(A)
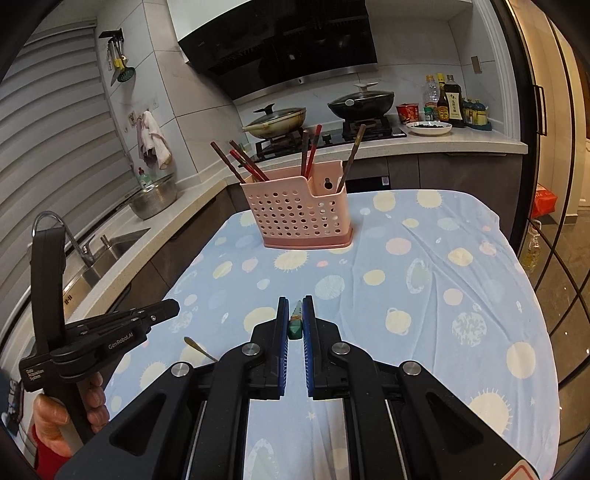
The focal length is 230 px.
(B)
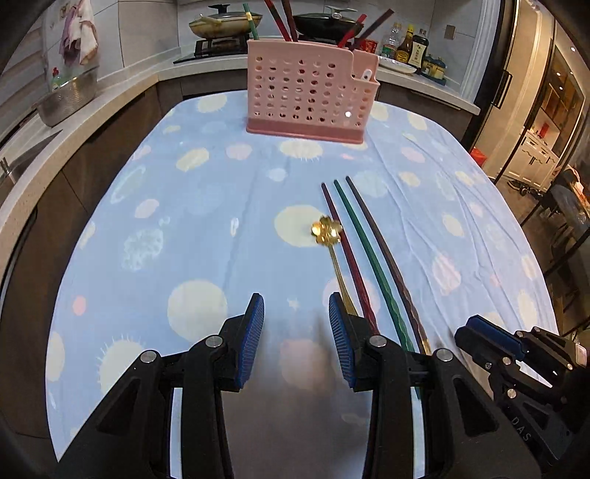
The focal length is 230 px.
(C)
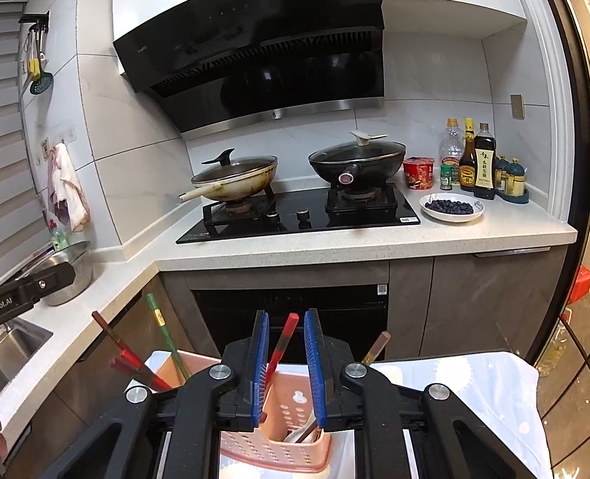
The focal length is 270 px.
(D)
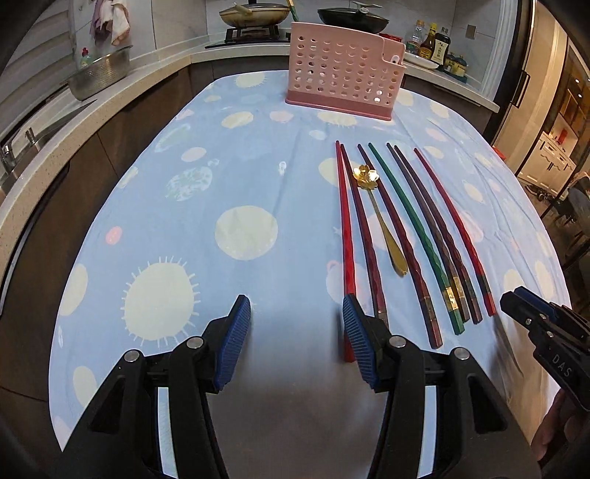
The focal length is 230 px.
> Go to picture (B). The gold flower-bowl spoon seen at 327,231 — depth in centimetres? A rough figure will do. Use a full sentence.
The gold flower-bowl spoon seen at 327,231 has a depth from the camera of 20 cm.
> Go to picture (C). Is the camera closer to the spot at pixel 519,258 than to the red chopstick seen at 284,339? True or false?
False.
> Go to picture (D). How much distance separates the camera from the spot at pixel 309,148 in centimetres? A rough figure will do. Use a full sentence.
Measured from the camera, the spot at pixel 309,148 is 24 cm away.
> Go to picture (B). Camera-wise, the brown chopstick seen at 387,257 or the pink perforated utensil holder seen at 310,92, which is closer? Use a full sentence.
Looking at the brown chopstick seen at 387,257 and the pink perforated utensil holder seen at 310,92, what sits nearer the lens is the brown chopstick.
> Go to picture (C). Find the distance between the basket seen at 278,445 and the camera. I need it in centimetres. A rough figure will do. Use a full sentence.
The z-distance from the camera to the basket seen at 278,445 is 21 cm.
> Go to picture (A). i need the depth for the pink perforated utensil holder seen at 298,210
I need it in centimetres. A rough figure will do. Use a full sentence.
Along the camera's viewing axis, the pink perforated utensil holder seen at 298,210 is 39 cm out.
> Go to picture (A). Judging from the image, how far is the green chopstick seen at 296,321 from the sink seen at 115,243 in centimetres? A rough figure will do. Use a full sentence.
The distance separating the green chopstick seen at 296,321 and the sink seen at 115,243 is roughly 106 cm.
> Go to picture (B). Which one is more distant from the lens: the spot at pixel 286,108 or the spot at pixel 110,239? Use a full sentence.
Seen from the camera, of the spot at pixel 286,108 and the spot at pixel 110,239 the further one is the spot at pixel 286,108.
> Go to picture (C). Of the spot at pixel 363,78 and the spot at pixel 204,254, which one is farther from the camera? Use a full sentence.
Measured from the camera, the farther of the spot at pixel 204,254 and the spot at pixel 363,78 is the spot at pixel 363,78.
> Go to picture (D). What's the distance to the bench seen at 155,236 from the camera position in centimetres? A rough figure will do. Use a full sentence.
Relative to the camera, the bench seen at 155,236 sits at a depth of 17 cm.
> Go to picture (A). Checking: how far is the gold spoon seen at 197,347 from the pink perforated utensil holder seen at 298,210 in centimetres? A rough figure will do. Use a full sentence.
The straight-line distance between the gold spoon seen at 197,347 and the pink perforated utensil holder seen at 298,210 is 28 cm.
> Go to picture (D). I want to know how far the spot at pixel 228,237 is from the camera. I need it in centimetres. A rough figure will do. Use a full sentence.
The camera's distance to the spot at pixel 228,237 comes out to 17 cm.
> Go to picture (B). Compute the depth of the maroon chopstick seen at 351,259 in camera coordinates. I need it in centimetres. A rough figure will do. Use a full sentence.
The maroon chopstick seen at 351,259 lies at roughly 19 cm from the camera.
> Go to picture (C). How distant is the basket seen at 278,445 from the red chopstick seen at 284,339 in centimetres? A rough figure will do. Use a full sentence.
The direct distance between the red chopstick seen at 284,339 and the basket seen at 278,445 works out to 11 cm.
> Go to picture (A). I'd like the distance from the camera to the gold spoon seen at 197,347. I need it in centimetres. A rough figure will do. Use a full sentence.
Relative to the camera, the gold spoon seen at 197,347 sits at a depth of 30 cm.
